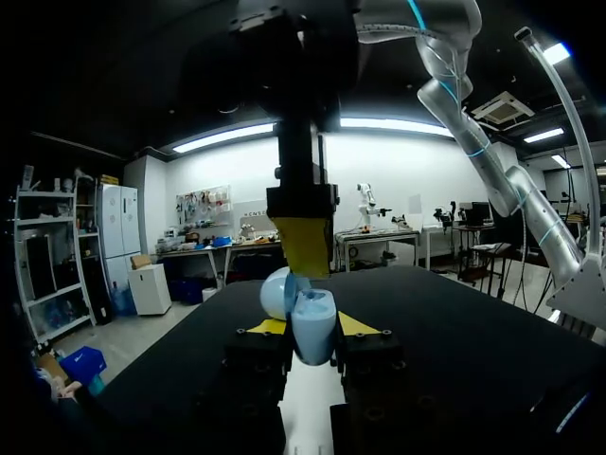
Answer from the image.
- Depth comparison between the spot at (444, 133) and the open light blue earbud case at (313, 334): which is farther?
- the spot at (444, 133)
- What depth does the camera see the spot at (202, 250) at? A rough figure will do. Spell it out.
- eight feet
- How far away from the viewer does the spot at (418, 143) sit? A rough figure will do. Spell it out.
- ten feet
